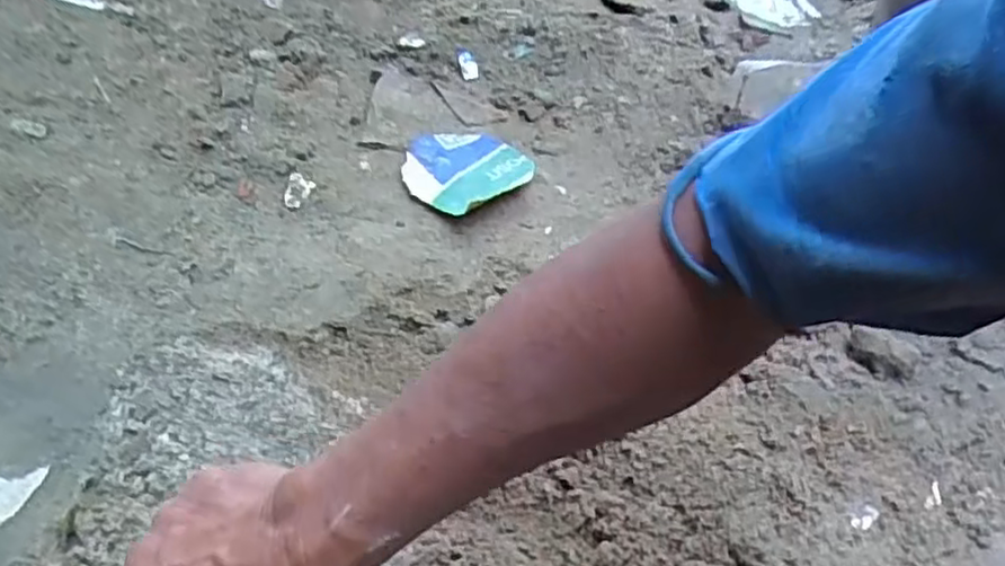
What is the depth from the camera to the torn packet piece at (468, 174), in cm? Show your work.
Edges: (400, 172), (535, 172)
True size across the view: about 13.0 cm
Size in pixels = 535 - 400 = 135 px
Focal length: about 790 px
Distance from the camera = focal length * true size / size in pixels = 790 * 13.0 / 135 = 76.1 cm
